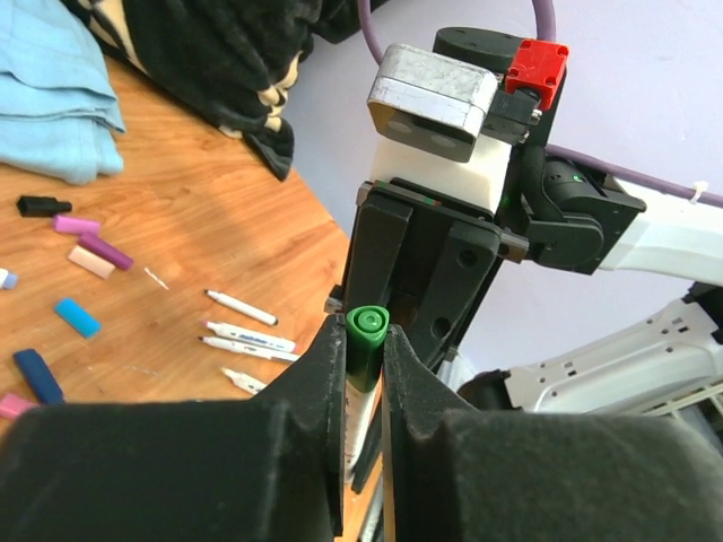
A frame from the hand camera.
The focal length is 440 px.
### Tell me which of the point at x=225, y=210 and the point at x=693, y=160 sits nearer to the lens.
The point at x=225, y=210.

### Verify: the point at x=254, y=382 has smaller depth from the camera than the point at x=12, y=198. Write 1 for yes and 0 for no.
0

### How far off is the point at x=196, y=63 from whoever took this picture, in centimetres? No need to be exact.
50 centimetres.

